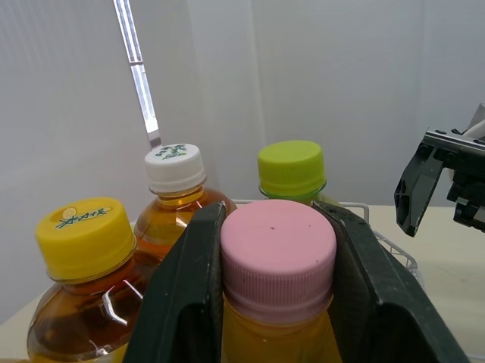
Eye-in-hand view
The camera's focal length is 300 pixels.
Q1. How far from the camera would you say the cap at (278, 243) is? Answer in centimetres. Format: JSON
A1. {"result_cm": 7.5}

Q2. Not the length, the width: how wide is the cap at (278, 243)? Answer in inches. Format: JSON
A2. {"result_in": 1.1}

